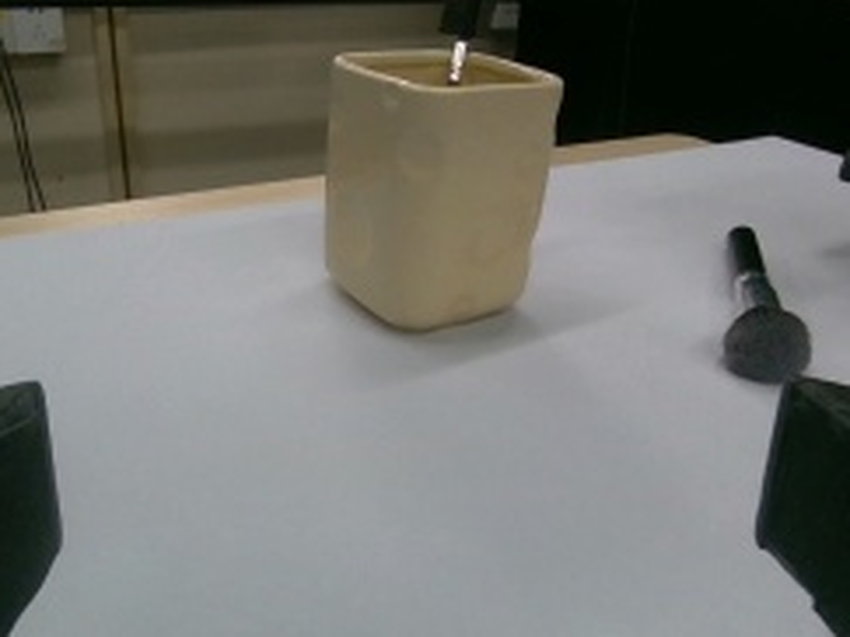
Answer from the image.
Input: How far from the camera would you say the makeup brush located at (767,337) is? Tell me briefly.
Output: Roughly 32.0 cm from the viewpoint.
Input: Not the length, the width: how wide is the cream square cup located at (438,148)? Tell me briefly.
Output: 9.5 cm
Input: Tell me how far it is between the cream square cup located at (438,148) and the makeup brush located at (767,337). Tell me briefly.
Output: About 16.2 cm, straight-line.
